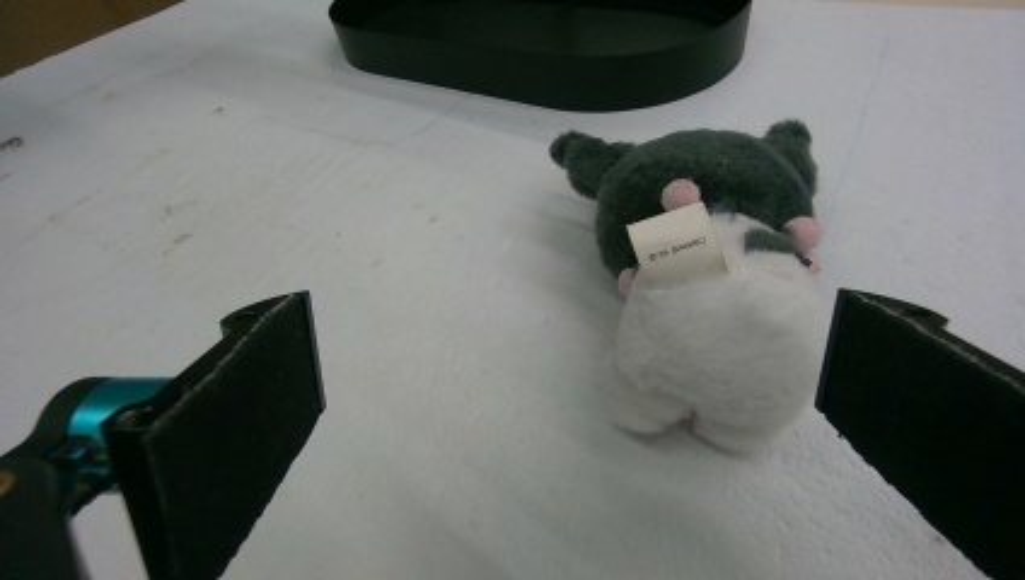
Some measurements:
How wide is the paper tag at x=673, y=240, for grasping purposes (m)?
About 0.017 meters.
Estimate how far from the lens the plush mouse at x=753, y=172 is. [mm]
Around 145 millimeters.
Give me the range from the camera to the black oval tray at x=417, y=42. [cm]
The depth is 31.1 centimeters.
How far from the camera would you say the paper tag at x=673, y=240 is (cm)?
That's 11.6 centimeters.
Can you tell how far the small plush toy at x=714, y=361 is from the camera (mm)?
113 millimeters, roughly.
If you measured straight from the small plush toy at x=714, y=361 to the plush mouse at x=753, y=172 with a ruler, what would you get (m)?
Approximately 0.062 meters.
